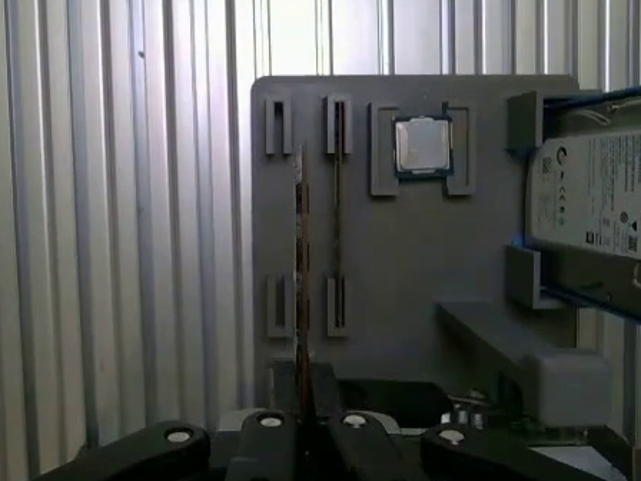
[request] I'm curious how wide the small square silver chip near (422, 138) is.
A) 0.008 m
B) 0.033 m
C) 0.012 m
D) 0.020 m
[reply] B
